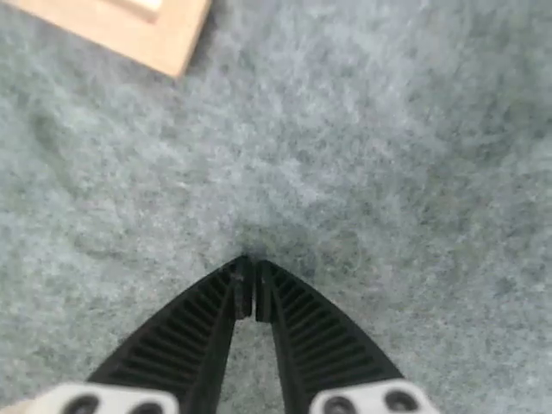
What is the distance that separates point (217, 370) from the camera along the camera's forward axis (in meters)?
0.093

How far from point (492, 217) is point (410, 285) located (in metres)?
0.032

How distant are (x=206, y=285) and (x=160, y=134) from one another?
0.043 m

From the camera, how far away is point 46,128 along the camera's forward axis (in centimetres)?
10.3

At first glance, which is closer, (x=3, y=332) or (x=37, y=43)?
(x=37, y=43)

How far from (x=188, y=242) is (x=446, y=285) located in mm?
82

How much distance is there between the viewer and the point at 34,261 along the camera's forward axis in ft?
0.372

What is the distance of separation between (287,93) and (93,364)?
0.342ft

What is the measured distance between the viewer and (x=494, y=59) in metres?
0.107

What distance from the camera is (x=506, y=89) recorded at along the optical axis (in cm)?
10.9

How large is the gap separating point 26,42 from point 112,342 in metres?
0.089

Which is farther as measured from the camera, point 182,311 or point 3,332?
point 3,332

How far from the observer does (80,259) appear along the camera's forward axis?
114 mm

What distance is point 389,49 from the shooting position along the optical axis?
104 mm

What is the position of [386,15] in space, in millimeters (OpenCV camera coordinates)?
(27, -50, 102)

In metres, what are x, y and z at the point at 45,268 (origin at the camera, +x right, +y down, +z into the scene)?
(-0.070, 0.018, 0.114)

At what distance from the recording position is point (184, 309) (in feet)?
0.319

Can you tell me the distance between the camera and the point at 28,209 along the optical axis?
109mm

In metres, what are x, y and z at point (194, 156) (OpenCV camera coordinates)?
(-0.025, -0.014, 0.108)

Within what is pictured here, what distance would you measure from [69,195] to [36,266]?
25mm

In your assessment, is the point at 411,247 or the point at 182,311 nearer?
the point at 182,311
